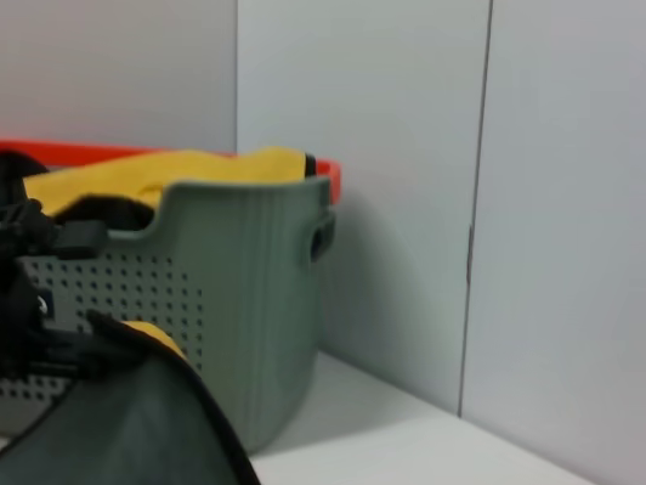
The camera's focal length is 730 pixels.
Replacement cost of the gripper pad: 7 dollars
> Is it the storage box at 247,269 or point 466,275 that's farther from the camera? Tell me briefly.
That's point 466,275.
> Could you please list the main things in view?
Basket, yellow and black items, white panels, white surface, gripper
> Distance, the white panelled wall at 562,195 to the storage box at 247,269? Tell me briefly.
Just about 8.8 in.
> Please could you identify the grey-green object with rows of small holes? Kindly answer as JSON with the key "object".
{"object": "plastic basket"}
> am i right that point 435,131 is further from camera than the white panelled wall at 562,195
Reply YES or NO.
YES
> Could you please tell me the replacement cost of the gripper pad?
The replacement cost of the gripper pad is 7 dollars.
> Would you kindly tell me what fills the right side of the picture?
The right side is filled by plain white wall panels with a thin dark seam between them.
